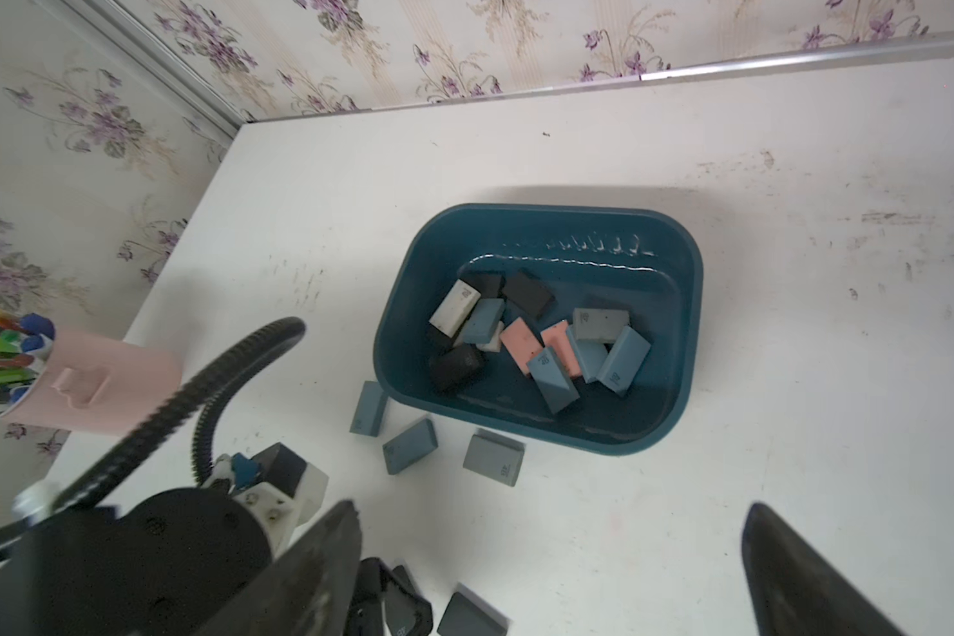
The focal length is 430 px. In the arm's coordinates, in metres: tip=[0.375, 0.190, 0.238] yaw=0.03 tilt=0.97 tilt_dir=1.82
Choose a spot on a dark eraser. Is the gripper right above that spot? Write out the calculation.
Dark eraser: at (527, 292)
Going straight down, the gripper lands at: (647, 523)
Offset right in the picture ≈ -0.086 m
Offset up in the picture ≈ 0.170 m
Picture right, in the arm's axes = (cos(yaw), sin(yaw)) = (cos(0.03), sin(0.03)) = (1.000, 0.030)
Picture up, in the arm's axes = (-sin(yaw), cos(yaw)) = (-0.030, 1.000)
Move = offset right × picture right + offset up × picture up = -0.086 × (1.000, 0.030) + 0.170 × (-0.030, 1.000) = (-0.091, 0.167) m
Goal = tip + move = (0.375, 0.190) + (-0.091, 0.167) = (0.284, 0.357) m
Distance to move = √((-0.091)² + 0.167²) = 0.190 m
Lined up (within 0.02 m)? 0.190 ≥ 0.02, so no
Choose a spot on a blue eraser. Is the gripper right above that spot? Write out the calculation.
Blue eraser: at (630, 349)
Going straight down, the gripper lands at: (647, 523)
Offset right in the picture ≈ 0.000 m
Offset up in the picture ≈ 0.110 m
Picture right, in the arm's axes = (cos(yaw), sin(yaw)) = (cos(0.03), sin(0.03)) = (1.000, 0.030)
Picture up, in the arm's axes = (-sin(yaw), cos(yaw)) = (-0.030, 1.000)
Move = offset right × picture right + offset up × picture up = 0.000 × (1.000, 0.030) + 0.110 × (-0.030, 1.000) = (-0.003, 0.110) m
Goal = tip + move = (0.375, 0.190) + (-0.003, 0.110) = (0.372, 0.300) m
Distance to move = √((-0.003)² + 0.110²) = 0.110 m
Lined up (within 0.02 m)? 0.110 ≥ 0.02, so no
